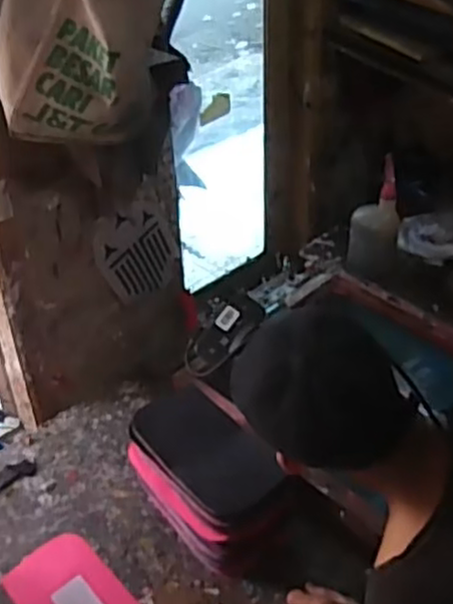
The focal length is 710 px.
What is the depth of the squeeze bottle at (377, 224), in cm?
152.3
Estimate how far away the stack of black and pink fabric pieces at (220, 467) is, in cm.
107.3
